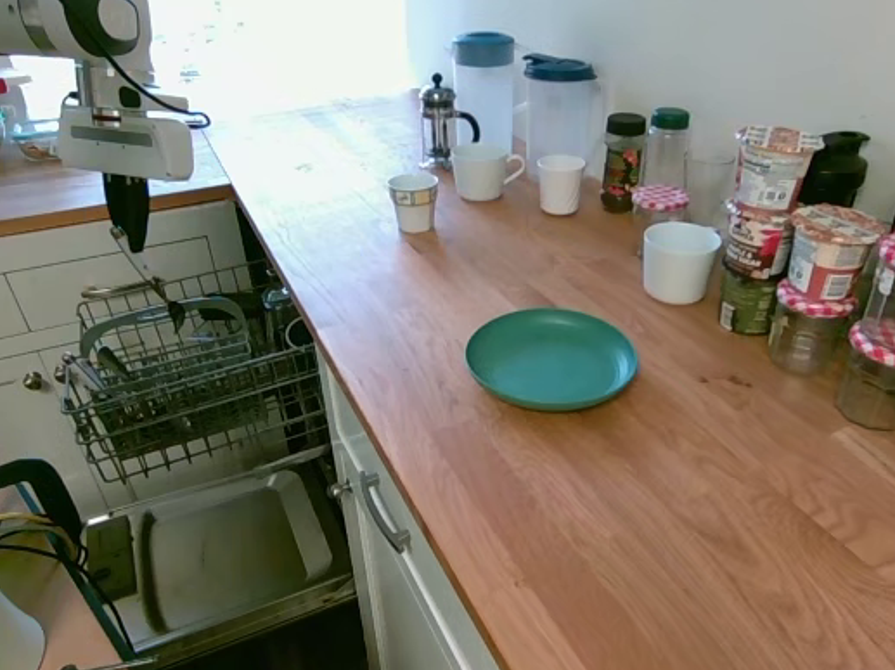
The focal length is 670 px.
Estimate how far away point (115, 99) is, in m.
0.79
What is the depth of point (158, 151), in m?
0.80
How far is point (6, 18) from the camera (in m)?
0.69
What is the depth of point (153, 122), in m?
0.79
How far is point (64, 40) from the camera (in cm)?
70.2
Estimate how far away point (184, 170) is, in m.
0.82
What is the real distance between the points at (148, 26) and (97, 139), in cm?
15.2
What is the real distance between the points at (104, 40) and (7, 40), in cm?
9.5
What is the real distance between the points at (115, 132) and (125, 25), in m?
0.14
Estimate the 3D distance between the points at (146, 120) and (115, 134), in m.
0.07
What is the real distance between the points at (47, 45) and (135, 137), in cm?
13.1
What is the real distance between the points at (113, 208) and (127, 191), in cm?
3.8
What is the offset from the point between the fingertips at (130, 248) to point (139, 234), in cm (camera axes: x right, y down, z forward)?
1.6, -1.7, -0.9
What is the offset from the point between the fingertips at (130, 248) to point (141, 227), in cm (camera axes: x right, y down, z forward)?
1.9, -2.6, -1.0
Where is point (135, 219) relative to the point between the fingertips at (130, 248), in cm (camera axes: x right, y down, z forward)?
1.9, -3.5, -2.2
